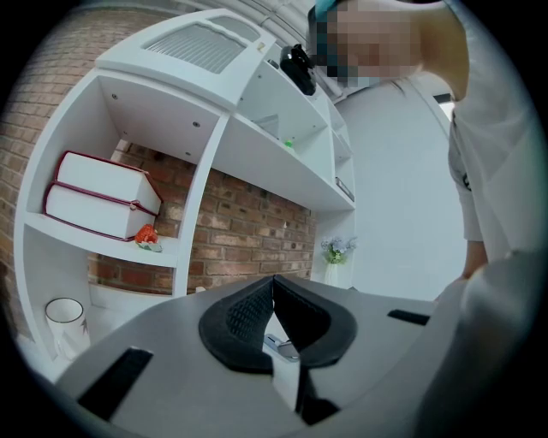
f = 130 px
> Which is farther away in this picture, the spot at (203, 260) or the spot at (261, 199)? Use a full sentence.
Of the spot at (203, 260) and the spot at (261, 199), the camera is farther from the spot at (261, 199).
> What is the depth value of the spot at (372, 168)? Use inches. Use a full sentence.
The spot at (372, 168) is at a depth of 32.3 inches.
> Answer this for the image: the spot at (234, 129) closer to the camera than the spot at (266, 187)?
Yes.
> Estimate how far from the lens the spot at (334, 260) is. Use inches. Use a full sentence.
Measured from the camera, the spot at (334, 260) is 22.2 inches away.
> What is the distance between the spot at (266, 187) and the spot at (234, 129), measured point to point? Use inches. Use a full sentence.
The actual distance between the spot at (266, 187) and the spot at (234, 129) is close to 12.0 inches.
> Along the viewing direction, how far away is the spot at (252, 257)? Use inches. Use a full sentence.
Seen from the camera, the spot at (252, 257) lies at a depth of 21.8 inches.
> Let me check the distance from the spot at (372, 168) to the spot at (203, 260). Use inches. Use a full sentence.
Measured point to point, the spot at (372, 168) and the spot at (203, 260) are 48.0 inches apart.
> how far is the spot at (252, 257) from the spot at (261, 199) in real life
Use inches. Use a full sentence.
The spot at (261, 199) and the spot at (252, 257) sit about 10.7 inches from each other.
